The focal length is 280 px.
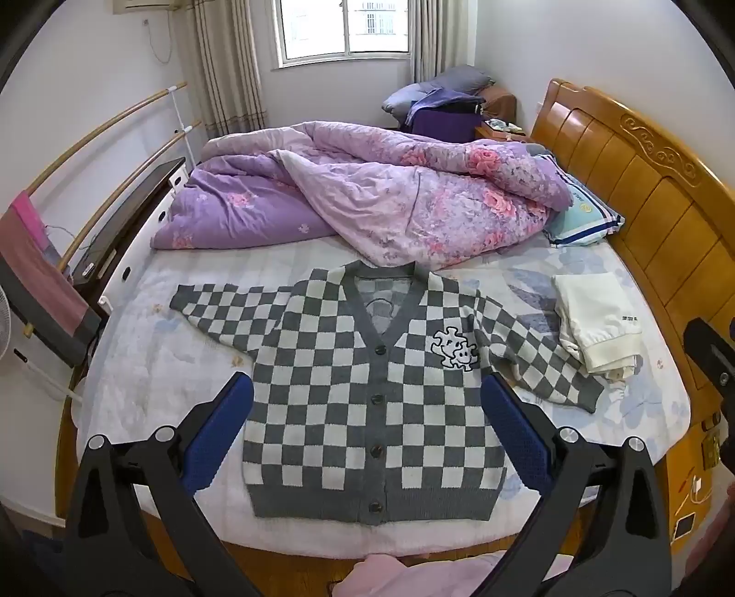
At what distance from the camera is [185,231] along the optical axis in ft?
2.97

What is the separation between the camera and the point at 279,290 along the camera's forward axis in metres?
0.80

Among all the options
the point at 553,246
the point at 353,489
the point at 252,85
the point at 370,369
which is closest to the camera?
the point at 353,489

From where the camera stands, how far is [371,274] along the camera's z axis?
0.82 meters

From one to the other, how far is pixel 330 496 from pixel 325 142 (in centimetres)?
138.5

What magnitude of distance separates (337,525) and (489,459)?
0.34 meters

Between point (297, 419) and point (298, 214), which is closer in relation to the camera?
point (297, 419)

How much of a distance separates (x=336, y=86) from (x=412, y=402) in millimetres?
2996

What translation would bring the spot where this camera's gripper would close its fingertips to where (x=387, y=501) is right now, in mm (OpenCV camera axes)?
(43, 367, 319)

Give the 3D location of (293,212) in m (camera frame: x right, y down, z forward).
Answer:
(-0.247, -0.286, 0.913)

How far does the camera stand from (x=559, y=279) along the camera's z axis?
68.9 cm

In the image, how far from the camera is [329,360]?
2.140 feet

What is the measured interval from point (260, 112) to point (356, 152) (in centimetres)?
210.3

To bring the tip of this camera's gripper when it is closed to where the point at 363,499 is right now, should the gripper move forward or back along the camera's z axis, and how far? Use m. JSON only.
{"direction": "forward", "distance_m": 0.322}

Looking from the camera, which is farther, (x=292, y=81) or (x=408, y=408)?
(x=292, y=81)

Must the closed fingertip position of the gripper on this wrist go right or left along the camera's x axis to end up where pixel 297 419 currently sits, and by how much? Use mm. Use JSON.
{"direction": "left", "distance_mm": 149}

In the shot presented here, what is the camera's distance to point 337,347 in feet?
2.21

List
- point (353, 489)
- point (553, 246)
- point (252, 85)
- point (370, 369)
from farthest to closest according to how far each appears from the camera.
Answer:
1. point (252, 85)
2. point (553, 246)
3. point (370, 369)
4. point (353, 489)

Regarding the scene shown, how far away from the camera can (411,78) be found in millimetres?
2242

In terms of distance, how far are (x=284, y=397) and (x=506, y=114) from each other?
2.40 m

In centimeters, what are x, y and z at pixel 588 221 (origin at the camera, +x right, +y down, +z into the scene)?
(90.0, -30.6, 85.8)

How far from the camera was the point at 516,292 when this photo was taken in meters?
0.78

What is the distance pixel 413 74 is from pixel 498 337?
2.80 metres

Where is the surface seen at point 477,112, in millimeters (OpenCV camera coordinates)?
(837, -1383, 1690)

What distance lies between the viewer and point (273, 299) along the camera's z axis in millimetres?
778

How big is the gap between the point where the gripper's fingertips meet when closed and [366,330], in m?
0.57

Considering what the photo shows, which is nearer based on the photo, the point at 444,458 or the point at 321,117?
the point at 444,458
